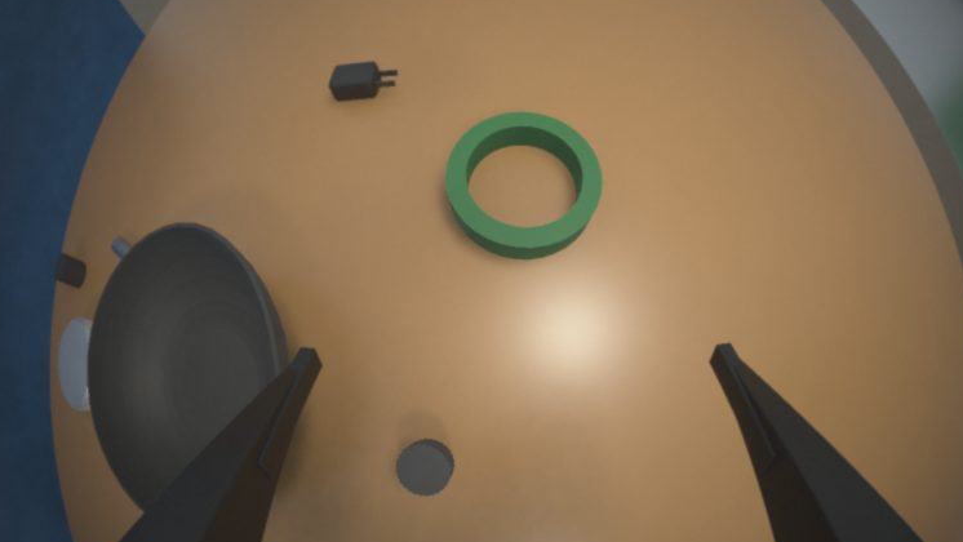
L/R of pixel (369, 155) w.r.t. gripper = left
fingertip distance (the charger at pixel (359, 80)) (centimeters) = 27
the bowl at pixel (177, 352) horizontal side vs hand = left
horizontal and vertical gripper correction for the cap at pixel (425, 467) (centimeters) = left by 5, down by 12
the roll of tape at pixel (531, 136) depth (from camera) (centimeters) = 26
